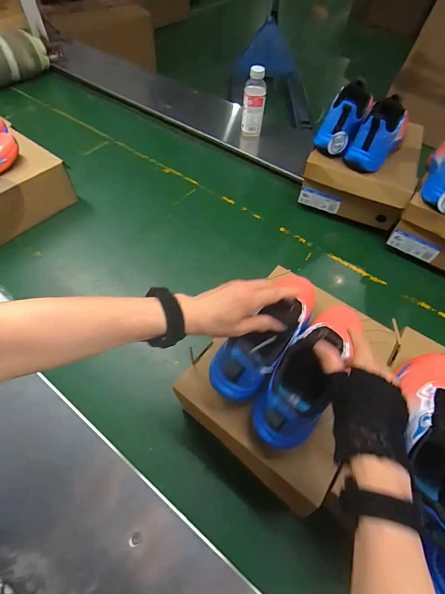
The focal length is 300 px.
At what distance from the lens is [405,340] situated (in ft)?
1.621

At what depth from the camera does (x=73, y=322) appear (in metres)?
0.272

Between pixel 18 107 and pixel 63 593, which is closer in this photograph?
pixel 63 593

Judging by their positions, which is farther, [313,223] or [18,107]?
[18,107]

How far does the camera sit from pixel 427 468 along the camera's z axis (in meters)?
0.364

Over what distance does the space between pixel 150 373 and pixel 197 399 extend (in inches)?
6.79

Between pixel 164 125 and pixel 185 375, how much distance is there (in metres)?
0.940

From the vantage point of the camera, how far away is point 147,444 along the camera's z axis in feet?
1.693

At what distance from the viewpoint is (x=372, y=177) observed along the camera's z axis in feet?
2.224

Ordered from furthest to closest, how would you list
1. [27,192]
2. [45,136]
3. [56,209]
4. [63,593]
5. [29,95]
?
[29,95]
[45,136]
[56,209]
[27,192]
[63,593]

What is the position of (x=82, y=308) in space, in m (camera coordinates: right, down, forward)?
(-0.132, 0.011, 0.281)

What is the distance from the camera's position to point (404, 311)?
26.16 inches

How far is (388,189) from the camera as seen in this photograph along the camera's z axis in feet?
2.174

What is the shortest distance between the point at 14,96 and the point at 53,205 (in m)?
0.674

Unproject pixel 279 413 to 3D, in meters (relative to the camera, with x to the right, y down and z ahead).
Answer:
(0.061, 0.125, 0.320)

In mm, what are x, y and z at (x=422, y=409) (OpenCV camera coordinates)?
(237, 134, 353)

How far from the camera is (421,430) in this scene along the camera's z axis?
0.328 m

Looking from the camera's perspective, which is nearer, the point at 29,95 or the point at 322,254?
the point at 322,254

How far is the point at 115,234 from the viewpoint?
2.538 ft

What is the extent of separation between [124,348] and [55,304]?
1.050 feet

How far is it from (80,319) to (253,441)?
0.923 ft

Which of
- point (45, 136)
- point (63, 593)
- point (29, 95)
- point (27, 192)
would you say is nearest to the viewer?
point (63, 593)

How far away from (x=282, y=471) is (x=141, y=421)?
0.270 metres
